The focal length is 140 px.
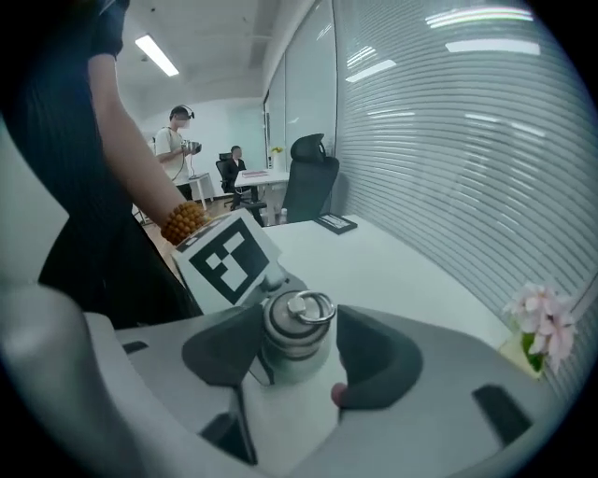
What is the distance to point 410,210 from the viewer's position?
406 mm

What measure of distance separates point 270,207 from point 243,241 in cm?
127.8

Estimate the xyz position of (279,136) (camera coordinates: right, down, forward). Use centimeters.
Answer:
(-27.4, -139.2, 171.0)

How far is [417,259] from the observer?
35.2 centimetres

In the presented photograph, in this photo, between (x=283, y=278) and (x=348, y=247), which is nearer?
(x=283, y=278)

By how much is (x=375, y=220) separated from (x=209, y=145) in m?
3.962

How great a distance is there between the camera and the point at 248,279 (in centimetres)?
11.5

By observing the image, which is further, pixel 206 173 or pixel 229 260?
pixel 206 173

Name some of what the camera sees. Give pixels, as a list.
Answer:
- steel lid (294, 330)

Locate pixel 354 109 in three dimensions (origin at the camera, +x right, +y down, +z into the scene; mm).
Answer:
(256, -594, 500)

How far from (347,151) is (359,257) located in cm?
57.2

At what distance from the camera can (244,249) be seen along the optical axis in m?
0.114

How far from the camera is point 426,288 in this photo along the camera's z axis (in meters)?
0.258

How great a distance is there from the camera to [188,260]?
0.264 feet

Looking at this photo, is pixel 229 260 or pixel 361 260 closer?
pixel 229 260

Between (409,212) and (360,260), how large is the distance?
0.870 ft

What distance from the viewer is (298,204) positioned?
2.991 ft

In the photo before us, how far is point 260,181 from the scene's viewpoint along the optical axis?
112.6cm
